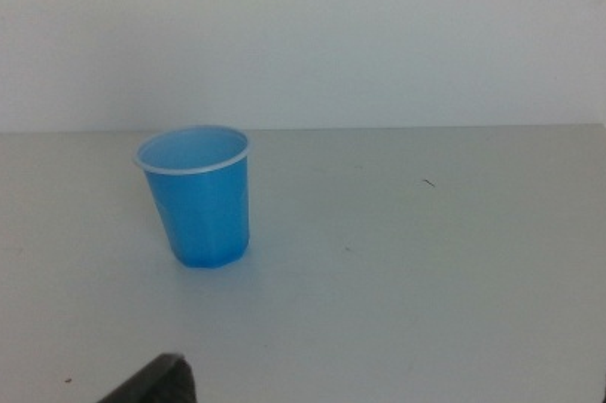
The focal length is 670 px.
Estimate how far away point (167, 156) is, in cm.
43.4
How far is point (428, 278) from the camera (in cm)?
42.3
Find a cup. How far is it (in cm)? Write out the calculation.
Position in the image: (206, 235)
Opposite edges: (190, 265), (192, 127)
Apparent span = √((192 - 190)² + (265 - 127)²) = 138 px
Physical span ≈ 9.2 cm
Depth = focal length × physical span / apparent span = 670 × 9.2 / 138 = 44.7 cm
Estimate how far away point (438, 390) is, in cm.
33.7
